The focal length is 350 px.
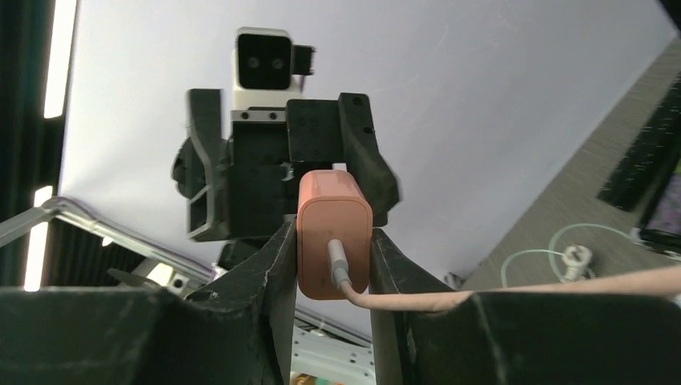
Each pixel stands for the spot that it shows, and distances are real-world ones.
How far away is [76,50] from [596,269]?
967 mm

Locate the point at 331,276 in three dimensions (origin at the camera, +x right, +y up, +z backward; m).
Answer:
(-0.004, -0.028, -0.119)

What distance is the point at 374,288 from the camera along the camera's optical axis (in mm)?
121

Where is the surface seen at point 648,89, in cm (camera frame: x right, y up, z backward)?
(46.1, 15.7, -51.8)

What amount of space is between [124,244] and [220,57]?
0.52m

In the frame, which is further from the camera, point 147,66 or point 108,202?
point 108,202

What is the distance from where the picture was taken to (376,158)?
0.649 ft

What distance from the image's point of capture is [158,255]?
853mm

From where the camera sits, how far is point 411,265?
97 mm

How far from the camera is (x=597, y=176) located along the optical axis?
53.4 centimetres

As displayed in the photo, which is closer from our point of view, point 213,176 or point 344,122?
point 213,176

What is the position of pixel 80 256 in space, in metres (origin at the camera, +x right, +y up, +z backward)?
(-1.457, -0.350, -1.913)

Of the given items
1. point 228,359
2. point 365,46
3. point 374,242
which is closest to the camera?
point 228,359

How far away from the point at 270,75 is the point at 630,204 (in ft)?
1.57

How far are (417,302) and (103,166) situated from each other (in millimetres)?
911

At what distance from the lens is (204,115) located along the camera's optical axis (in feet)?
0.71

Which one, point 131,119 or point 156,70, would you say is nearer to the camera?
point 156,70

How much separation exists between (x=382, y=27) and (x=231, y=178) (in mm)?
496

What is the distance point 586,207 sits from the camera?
0.52m

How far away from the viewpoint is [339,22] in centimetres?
61.4

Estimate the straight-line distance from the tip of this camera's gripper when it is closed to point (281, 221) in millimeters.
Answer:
89

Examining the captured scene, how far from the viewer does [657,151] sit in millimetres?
428

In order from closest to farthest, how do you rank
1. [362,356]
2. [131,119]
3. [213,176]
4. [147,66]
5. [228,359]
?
1. [228,359]
2. [213,176]
3. [362,356]
4. [147,66]
5. [131,119]

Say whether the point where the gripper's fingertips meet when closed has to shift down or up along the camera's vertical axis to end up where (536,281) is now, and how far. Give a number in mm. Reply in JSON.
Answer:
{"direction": "down", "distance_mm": 124}

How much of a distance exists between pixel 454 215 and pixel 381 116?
0.27m

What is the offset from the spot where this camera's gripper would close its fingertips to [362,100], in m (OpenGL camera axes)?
(0.018, 0.085, -0.104)

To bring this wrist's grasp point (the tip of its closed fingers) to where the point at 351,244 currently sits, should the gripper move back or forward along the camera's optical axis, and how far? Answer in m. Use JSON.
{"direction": "back", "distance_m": 0.023}
